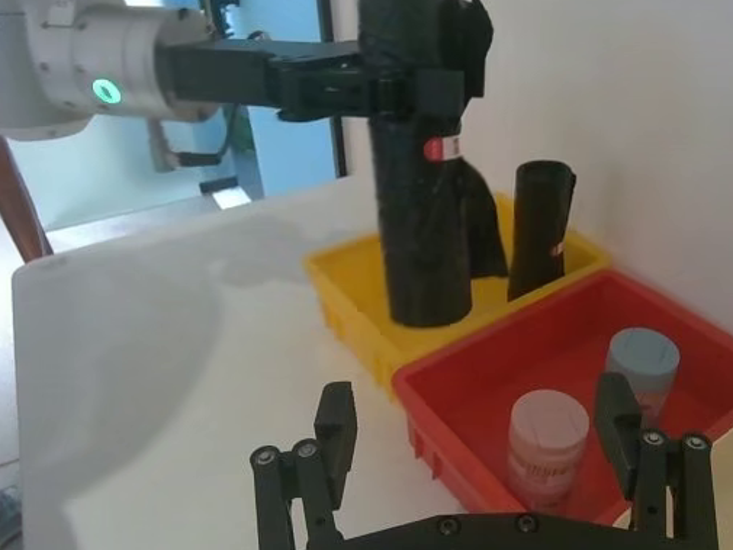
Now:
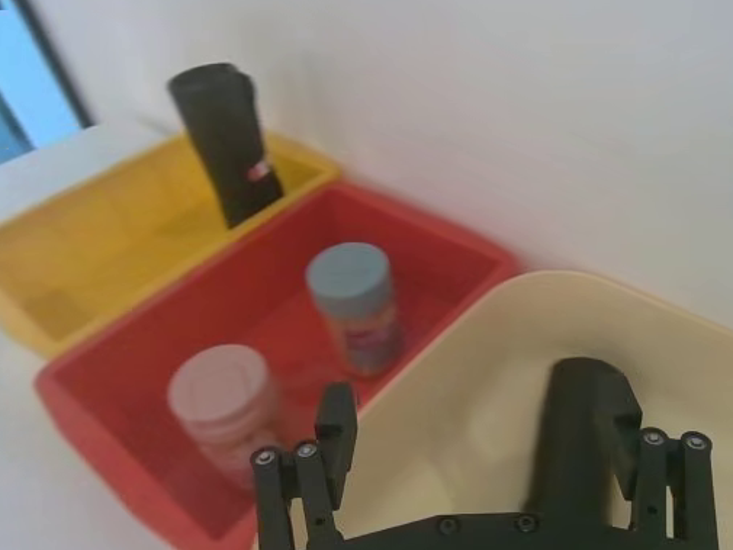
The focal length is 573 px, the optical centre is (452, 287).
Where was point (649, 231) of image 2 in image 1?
out of view
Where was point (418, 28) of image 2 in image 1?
out of view
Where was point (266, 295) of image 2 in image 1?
[537, 352]
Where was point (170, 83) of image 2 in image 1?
[518, 171]
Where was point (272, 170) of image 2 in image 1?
[562, 250]
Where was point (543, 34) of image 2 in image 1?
out of view
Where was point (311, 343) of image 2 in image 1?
hidden
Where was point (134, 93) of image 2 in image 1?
hidden
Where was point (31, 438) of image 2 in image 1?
hidden
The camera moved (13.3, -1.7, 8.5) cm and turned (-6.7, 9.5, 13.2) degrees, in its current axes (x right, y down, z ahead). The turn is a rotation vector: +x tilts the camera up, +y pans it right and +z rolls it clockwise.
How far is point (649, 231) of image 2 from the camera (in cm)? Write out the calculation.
In image 1: out of view, so can't triangulate
Depth ≈ 32.3 cm
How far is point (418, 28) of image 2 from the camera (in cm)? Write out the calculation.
In image 1: out of view, so can't triangulate
Depth ≈ 34.3 cm
